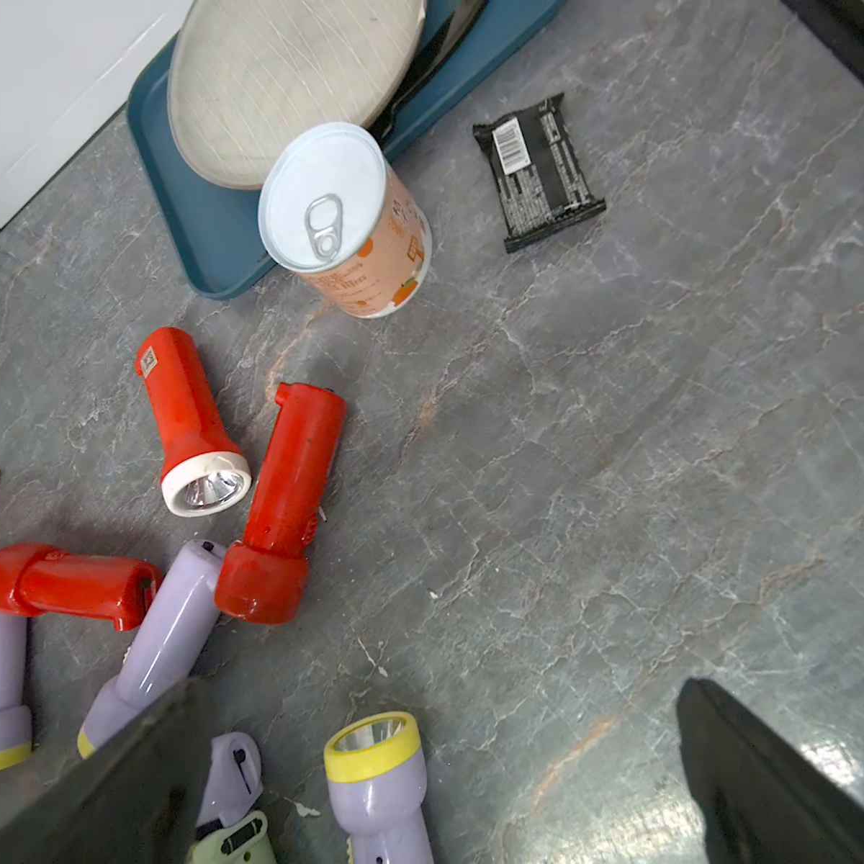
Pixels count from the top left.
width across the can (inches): 3
